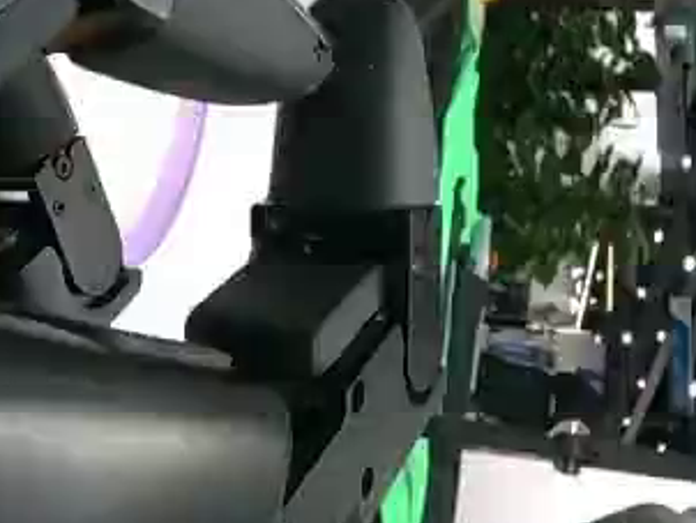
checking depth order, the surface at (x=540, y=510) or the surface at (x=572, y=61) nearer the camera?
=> Comparing how far the surface at (x=540, y=510) and the surface at (x=572, y=61) are from the camera, the nearer is the surface at (x=540, y=510).
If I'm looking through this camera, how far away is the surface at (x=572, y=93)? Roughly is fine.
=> The camera is separated from the surface at (x=572, y=93) by 4.2 m.
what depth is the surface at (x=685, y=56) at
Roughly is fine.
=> The surface at (x=685, y=56) is at a depth of 5.0 m.
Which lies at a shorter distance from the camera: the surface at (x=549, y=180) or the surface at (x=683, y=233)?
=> Between the surface at (x=683, y=233) and the surface at (x=549, y=180), the nearer to the camera turns out to be the surface at (x=549, y=180).
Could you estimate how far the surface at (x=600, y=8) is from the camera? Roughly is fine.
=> The distance between the camera and the surface at (x=600, y=8) comes out to 4.1 m.
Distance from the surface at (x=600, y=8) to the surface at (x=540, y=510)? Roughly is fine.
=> In the real scene, the surface at (x=540, y=510) and the surface at (x=600, y=8) are separated by 2.8 m, point to point.
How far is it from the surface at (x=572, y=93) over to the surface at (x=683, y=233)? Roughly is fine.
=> A straight line from the surface at (x=572, y=93) to the surface at (x=683, y=233) would be 1.6 m long.
